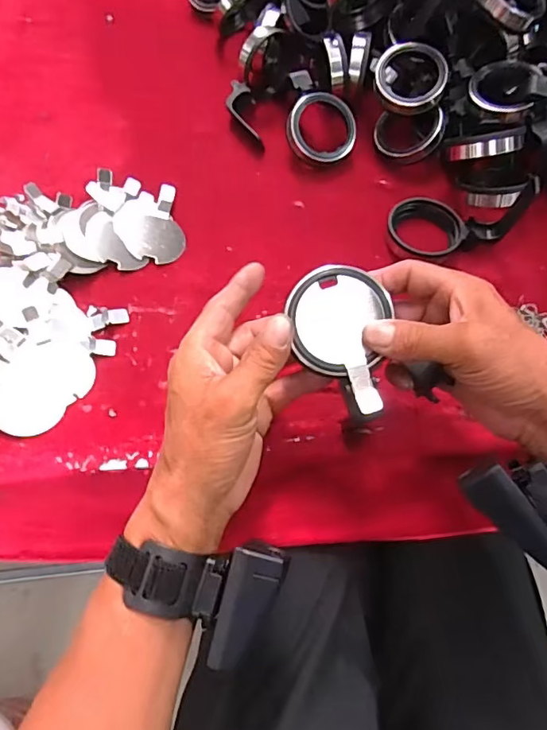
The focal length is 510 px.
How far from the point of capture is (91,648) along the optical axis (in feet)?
0.88

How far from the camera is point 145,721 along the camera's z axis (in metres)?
0.27

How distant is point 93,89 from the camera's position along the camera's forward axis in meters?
0.59

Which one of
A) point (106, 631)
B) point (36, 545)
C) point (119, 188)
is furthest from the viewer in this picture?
point (119, 188)

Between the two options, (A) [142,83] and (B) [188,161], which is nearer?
(B) [188,161]

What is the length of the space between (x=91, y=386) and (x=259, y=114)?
364 millimetres

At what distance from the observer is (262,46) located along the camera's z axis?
1.778 feet

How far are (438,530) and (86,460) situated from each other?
0.859 ft

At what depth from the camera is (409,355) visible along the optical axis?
305mm

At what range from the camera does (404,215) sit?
48.7 cm

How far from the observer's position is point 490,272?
484mm

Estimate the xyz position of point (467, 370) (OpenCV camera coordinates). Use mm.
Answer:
(109, 3, 286)

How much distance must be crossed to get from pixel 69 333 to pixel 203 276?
0.414ft

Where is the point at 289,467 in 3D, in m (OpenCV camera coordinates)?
(0.013, 0.079, 0.392)

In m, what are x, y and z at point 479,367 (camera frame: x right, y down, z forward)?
(0.114, 0.002, 0.282)

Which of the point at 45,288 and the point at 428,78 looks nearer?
the point at 45,288

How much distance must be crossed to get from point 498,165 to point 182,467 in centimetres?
44.0

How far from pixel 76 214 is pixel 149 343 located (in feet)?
0.48

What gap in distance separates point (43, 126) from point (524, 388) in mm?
546

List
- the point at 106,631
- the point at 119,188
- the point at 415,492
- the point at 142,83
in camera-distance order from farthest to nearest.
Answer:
the point at 142,83, the point at 119,188, the point at 415,492, the point at 106,631

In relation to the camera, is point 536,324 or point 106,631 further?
point 536,324

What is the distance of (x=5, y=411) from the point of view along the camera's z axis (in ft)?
1.27

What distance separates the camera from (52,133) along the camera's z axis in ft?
1.81
